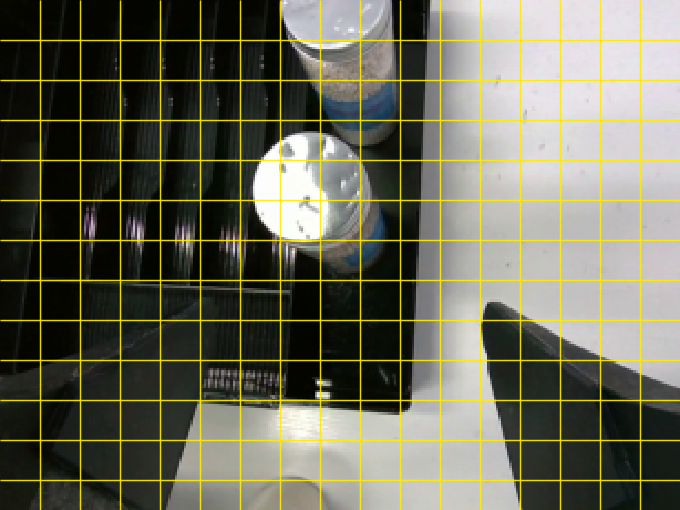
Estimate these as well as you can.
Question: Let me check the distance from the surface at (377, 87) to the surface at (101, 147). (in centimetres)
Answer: 25.9 cm.

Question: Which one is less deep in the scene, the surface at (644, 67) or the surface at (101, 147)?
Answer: The surface at (644, 67).

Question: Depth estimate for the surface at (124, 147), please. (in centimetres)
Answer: 40.4 cm.

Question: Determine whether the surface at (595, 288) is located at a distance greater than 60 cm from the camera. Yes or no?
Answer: No.

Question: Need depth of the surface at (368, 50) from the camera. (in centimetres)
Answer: 24.7 cm.

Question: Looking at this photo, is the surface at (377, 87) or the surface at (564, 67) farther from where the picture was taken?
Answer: The surface at (564, 67).

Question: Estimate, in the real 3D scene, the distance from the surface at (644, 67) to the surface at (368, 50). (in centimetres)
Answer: 25.6 cm.

